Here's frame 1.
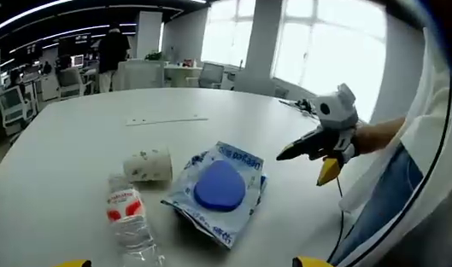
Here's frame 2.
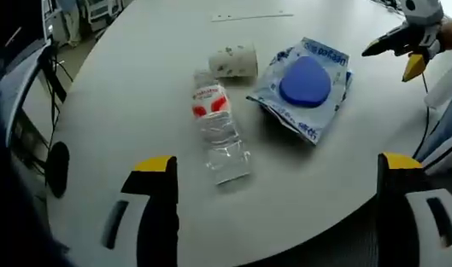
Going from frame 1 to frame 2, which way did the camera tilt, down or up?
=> down
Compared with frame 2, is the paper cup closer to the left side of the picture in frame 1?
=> yes
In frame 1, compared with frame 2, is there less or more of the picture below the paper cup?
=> less
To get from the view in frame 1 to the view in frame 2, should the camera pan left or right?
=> left
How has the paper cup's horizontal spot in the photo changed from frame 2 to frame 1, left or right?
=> left
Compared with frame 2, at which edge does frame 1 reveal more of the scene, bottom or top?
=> top
